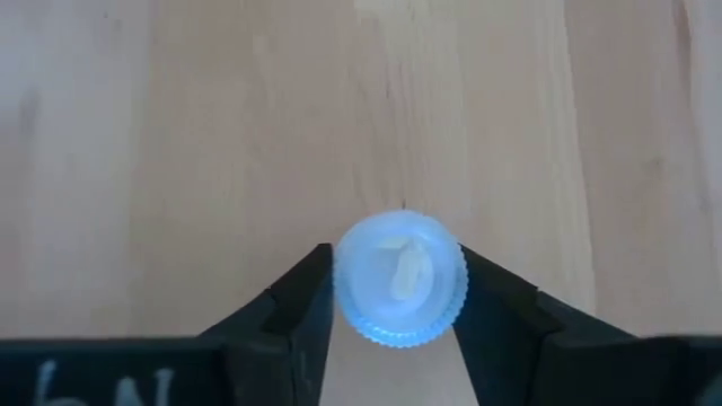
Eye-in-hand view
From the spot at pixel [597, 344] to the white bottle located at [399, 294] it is 1.6 inches.
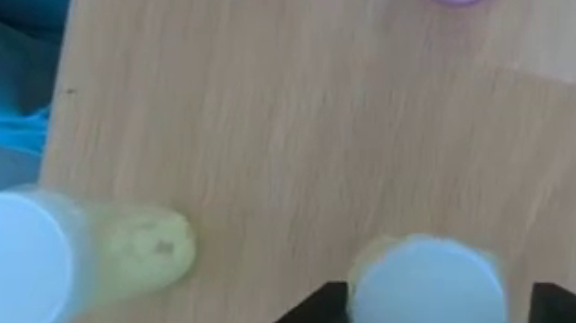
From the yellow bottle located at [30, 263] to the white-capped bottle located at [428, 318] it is 2.6 inches.
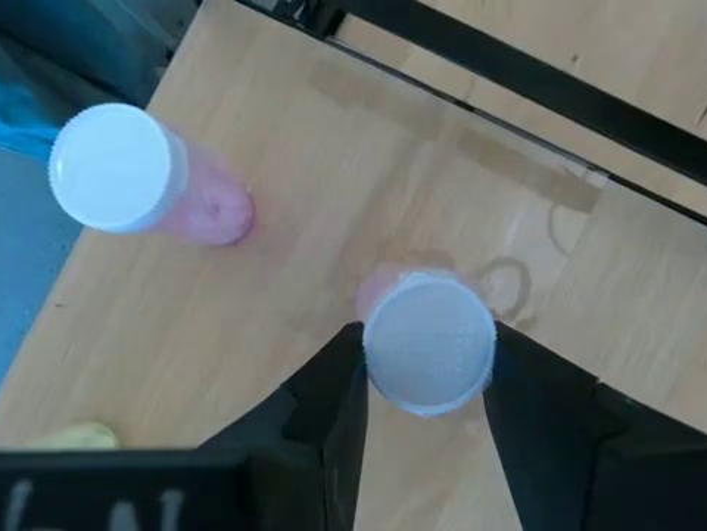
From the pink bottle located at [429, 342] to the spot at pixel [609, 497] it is 1.5 inches.
